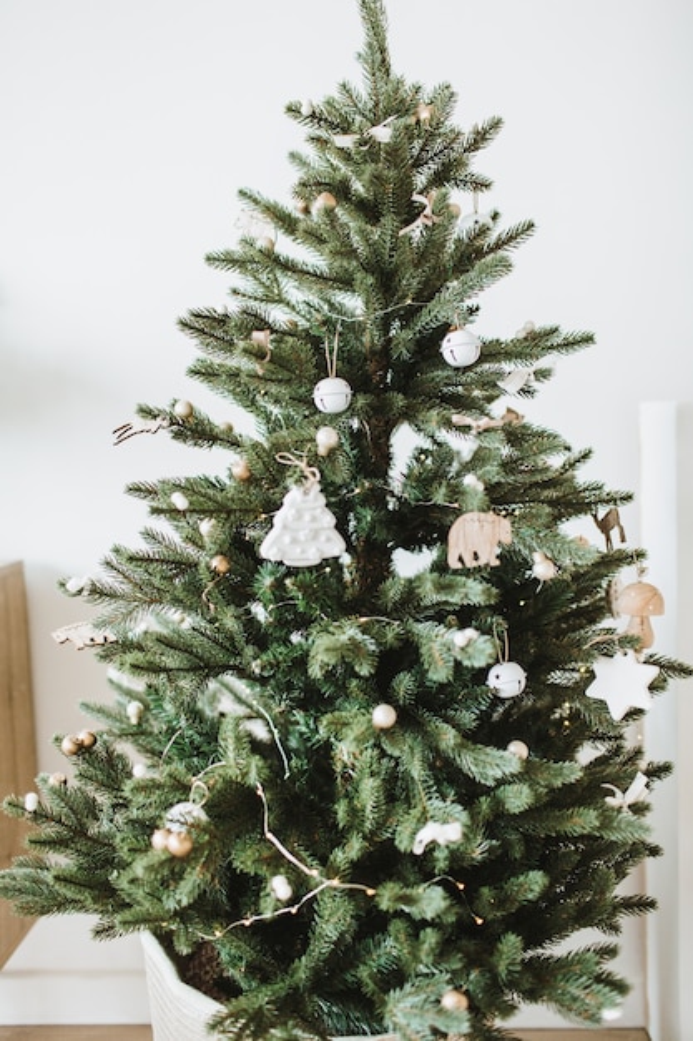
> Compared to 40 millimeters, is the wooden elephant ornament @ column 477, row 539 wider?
yes
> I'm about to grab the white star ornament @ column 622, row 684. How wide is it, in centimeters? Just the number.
7.6
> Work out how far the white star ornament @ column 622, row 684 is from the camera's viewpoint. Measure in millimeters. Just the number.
1259
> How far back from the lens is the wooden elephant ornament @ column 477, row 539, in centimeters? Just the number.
115.2
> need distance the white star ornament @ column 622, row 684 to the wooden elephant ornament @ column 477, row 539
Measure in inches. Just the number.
9.6
